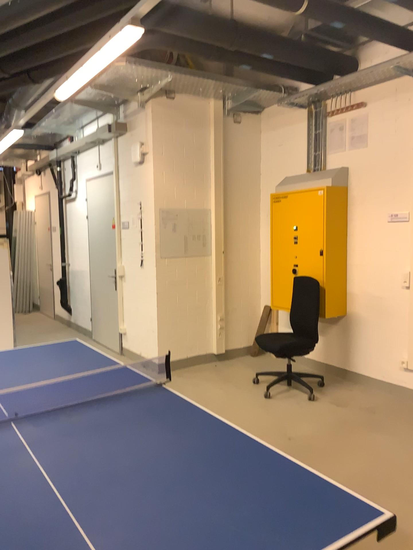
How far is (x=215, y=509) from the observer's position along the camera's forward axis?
1.35 metres

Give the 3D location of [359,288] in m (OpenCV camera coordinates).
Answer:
(1.51, 0.19, 4.51)

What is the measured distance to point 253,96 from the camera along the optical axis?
4.91m

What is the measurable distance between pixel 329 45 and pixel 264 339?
264 centimetres

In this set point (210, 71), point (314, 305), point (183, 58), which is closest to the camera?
point (183, 58)

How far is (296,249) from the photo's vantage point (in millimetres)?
4766

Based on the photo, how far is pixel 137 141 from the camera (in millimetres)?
4906

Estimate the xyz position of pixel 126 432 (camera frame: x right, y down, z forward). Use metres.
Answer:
(-0.32, 0.67, 1.87)

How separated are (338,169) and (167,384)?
9.18 feet

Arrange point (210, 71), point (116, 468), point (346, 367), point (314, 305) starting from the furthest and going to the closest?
point (346, 367), point (314, 305), point (210, 71), point (116, 468)

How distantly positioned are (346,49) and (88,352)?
333cm

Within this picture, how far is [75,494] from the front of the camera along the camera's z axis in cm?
143

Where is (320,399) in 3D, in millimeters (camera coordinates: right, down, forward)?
(1061, 1208, 4238)

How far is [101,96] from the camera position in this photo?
462cm

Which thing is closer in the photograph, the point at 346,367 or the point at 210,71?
the point at 210,71

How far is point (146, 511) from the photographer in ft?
4.40

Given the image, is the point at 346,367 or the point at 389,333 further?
the point at 346,367

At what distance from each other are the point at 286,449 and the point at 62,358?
1.70 metres

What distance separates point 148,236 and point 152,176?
0.64 metres

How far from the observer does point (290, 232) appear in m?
4.79

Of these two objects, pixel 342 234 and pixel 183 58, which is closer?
pixel 183 58

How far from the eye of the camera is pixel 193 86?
15.4 ft

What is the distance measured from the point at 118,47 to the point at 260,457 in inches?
102
